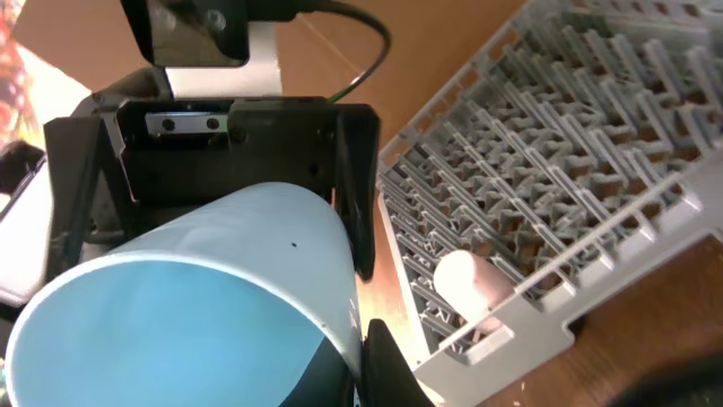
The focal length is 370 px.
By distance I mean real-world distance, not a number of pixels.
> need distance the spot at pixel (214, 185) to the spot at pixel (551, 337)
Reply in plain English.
~353 mm
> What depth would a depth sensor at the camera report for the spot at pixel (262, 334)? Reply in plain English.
Around 119 mm.
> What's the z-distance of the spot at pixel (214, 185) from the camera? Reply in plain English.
171 mm.
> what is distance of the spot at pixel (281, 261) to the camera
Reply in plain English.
Depth: 76 mm.
